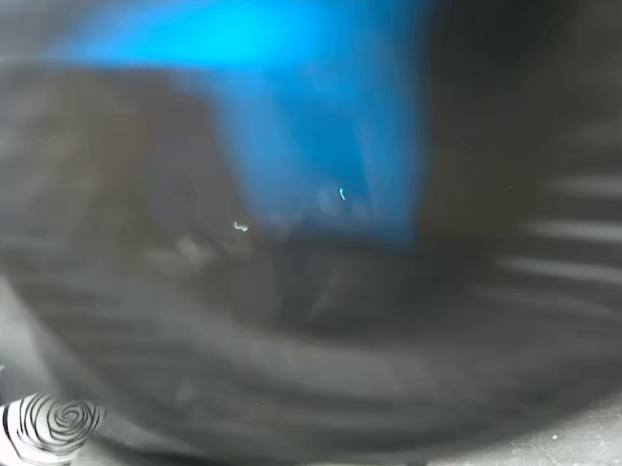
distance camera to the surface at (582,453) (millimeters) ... 227
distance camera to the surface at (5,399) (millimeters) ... 167
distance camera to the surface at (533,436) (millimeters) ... 253
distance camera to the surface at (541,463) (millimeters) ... 239
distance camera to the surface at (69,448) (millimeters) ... 708
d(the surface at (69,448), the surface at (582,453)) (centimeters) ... 74.7
